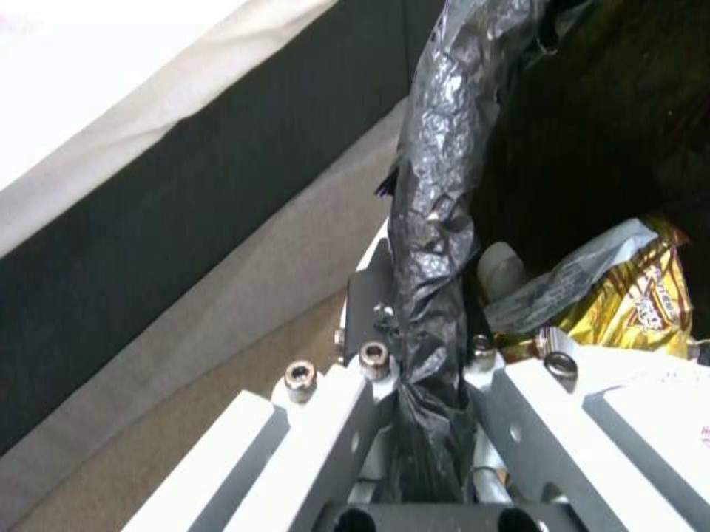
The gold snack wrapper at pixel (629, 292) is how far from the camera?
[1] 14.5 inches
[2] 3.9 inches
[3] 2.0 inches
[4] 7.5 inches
4
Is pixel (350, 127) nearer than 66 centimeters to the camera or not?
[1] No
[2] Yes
2
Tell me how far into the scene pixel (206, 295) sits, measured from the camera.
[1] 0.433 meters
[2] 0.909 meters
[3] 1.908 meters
1
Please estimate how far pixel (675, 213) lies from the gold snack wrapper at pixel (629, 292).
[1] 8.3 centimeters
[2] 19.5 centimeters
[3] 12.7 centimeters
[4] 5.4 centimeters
4
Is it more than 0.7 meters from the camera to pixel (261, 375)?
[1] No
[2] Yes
1
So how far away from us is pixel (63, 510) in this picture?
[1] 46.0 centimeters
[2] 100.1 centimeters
1
